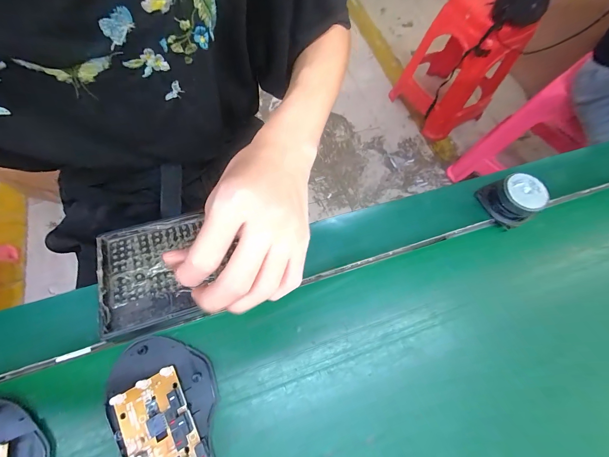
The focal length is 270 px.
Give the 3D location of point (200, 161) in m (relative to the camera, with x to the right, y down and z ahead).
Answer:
(-0.135, -0.087, 0.356)

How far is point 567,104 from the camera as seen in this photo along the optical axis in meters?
0.810

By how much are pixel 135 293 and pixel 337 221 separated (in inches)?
7.53

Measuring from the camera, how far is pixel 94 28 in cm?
18.1

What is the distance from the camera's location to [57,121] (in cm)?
23.9

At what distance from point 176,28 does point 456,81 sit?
4.249ft

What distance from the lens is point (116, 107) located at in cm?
25.0

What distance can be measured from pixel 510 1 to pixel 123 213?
1243mm

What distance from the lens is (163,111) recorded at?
0.273 meters

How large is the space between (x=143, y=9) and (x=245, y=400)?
11.47 inches

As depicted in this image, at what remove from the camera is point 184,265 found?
0.528ft

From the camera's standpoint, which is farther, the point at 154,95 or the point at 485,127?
the point at 485,127

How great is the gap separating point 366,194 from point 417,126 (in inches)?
18.05

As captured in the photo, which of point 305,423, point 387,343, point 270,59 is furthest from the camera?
point 270,59

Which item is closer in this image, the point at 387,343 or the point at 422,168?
the point at 387,343

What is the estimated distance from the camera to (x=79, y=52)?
0.190 meters

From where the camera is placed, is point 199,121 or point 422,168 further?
point 422,168

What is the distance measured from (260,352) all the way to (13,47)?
0.266 meters

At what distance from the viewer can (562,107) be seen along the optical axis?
827 millimetres

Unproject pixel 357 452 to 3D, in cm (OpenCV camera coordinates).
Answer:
(3.9, 16.8, 20.6)

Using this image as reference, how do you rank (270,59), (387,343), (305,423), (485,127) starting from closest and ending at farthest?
(305,423) → (387,343) → (270,59) → (485,127)

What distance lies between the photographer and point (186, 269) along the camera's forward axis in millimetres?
161

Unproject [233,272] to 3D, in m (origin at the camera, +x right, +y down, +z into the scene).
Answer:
(-0.041, 0.025, 0.158)
